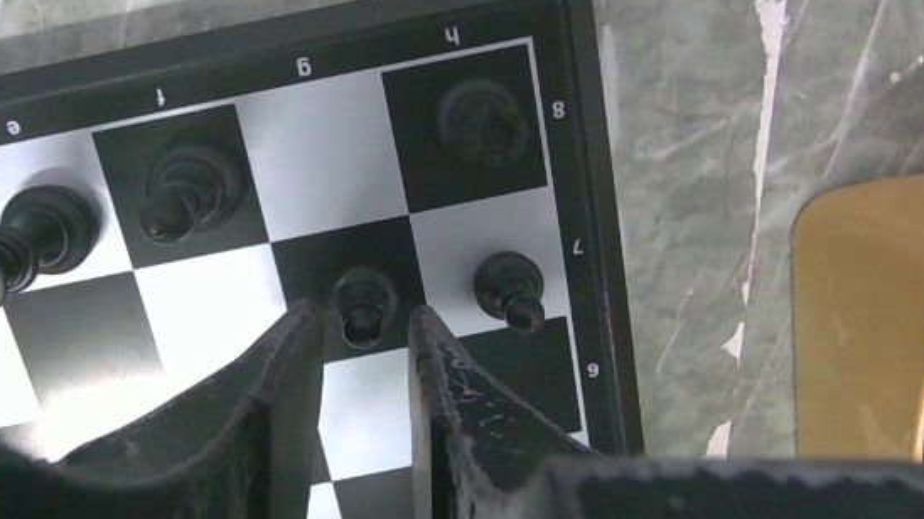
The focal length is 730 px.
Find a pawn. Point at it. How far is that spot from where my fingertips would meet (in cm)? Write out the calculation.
Where the fingertips would meet: pixel (364, 314), depth ≈ 14.9 cm
Pawn: pixel (508, 273), depth ≈ 16.1 cm
Forward = object depth - fingertip depth = 16.1 - 14.9 = 1.2 cm
Right of the fingertips ≈ 3.1 cm
Down from the fingertips ≈ -0.7 cm
Total distance = sqrt(forward^2 + right^2 + down^2) = sqrt(1.2^2 + 3.1^2 + (-0.7)^2) = 3.4 cm
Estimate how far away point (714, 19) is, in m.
0.170
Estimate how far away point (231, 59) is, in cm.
15.2
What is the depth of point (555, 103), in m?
0.158
